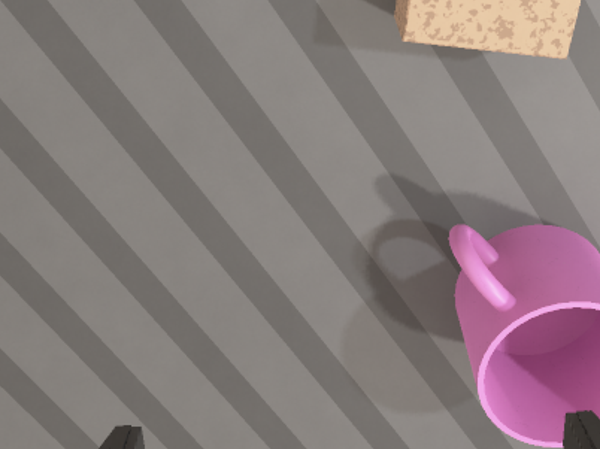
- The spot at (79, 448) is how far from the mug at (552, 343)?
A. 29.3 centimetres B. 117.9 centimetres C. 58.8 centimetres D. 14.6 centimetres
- A. 29.3 centimetres
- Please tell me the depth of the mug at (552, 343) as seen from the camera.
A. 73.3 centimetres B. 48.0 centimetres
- B. 48.0 centimetres
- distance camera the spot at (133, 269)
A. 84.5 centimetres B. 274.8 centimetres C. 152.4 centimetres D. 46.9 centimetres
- D. 46.9 centimetres
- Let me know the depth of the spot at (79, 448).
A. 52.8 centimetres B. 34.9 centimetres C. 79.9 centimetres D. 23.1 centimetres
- A. 52.8 centimetres
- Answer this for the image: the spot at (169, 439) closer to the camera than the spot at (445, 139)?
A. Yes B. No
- B. No
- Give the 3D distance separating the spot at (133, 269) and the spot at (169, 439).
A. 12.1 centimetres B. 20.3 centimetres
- A. 12.1 centimetres
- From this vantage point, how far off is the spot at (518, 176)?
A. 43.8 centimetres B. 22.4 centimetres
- A. 43.8 centimetres
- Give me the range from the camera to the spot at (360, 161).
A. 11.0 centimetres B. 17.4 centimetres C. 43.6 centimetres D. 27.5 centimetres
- C. 43.6 centimetres
